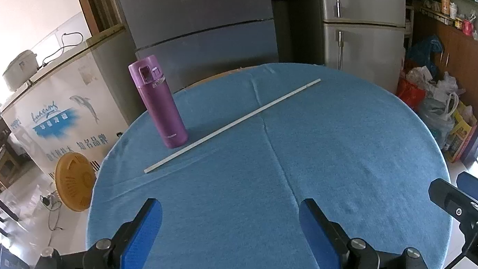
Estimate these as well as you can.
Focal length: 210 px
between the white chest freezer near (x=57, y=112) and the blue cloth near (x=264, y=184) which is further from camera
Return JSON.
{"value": "white chest freezer"}
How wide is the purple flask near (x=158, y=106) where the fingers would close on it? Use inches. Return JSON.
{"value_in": 2.5}
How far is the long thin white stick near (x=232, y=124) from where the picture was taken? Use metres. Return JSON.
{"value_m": 0.524}
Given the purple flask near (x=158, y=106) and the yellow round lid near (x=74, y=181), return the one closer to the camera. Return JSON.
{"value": "purple flask"}
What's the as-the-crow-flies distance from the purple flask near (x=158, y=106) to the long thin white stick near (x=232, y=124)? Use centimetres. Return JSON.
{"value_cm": 18.8}
